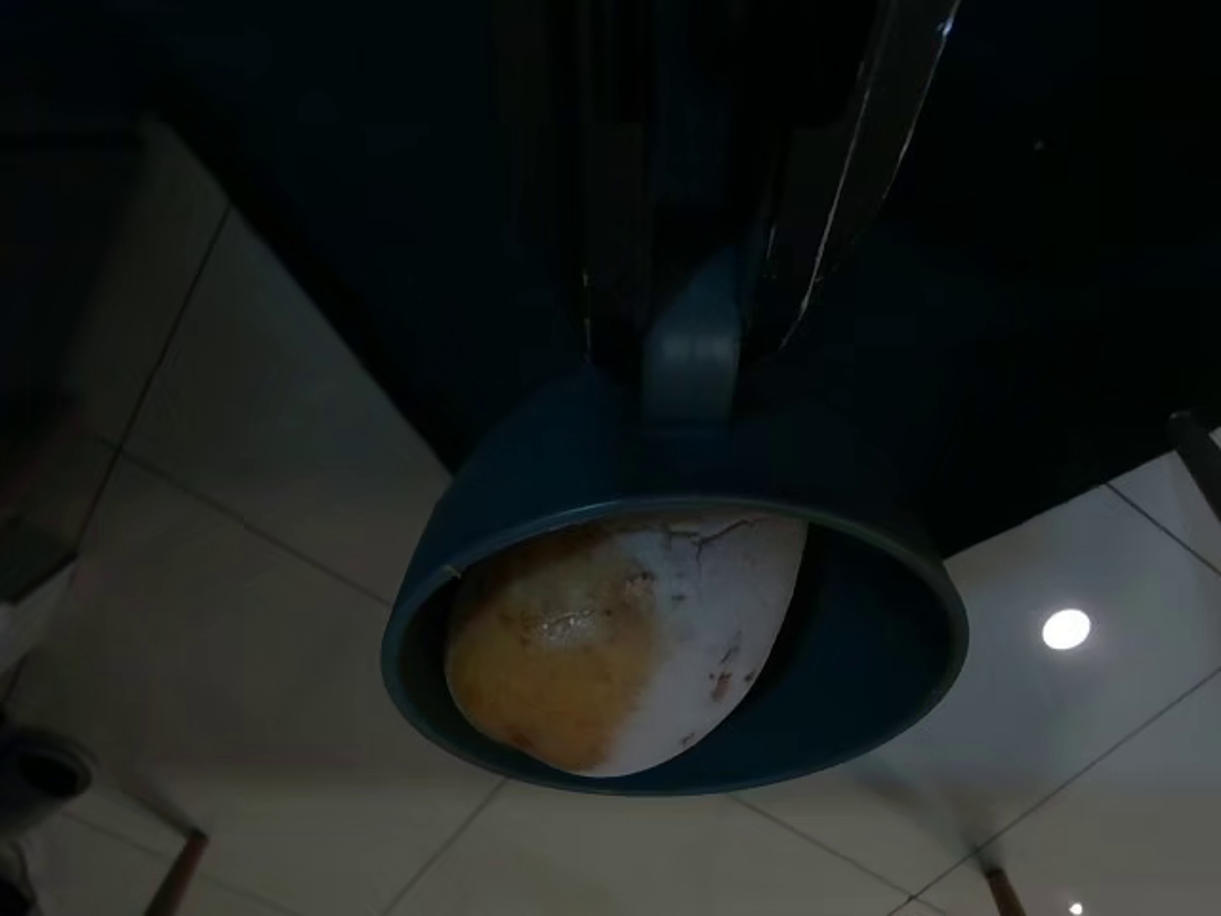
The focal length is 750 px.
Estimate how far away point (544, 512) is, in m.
0.078
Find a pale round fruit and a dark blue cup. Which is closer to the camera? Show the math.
Pale round fruit: at (620, 640), depth ≈ 10.5 cm
Dark blue cup: at (869, 640), depth ≈ 13.1 cm
Compare the depths: 10.5 < 13.1
Closer: pale round fruit
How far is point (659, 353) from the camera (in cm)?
7.8
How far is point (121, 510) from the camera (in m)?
0.904
